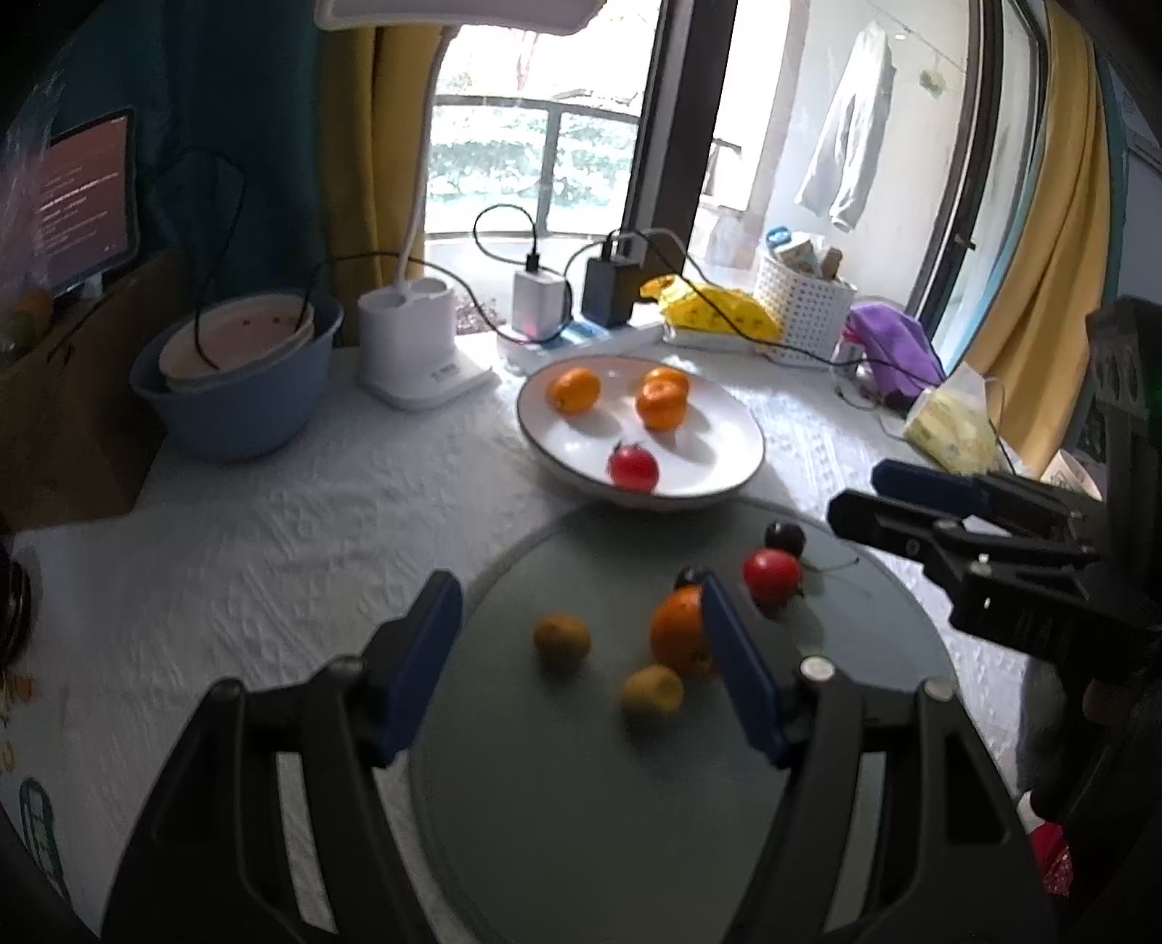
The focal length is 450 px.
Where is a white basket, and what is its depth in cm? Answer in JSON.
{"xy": [813, 306], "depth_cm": 42.9}
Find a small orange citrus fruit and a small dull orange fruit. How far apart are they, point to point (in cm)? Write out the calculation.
Small orange citrus fruit: at (663, 372), depth ≈ 34.6 cm
Small dull orange fruit: at (574, 391), depth ≈ 31.9 cm
Difference in the image plane ≈ 7.4 cm
Depth difference = 34.6 - 31.9 = 2.7 cm
Distance = √(difference in the image plane² + depth difference²) = √(7.4² + 2.7²) = 7.9 cm
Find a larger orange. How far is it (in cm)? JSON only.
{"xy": [680, 643], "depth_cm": 17.0}
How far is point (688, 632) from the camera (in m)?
0.169
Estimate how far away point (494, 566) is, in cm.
22.7
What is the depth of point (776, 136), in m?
1.530
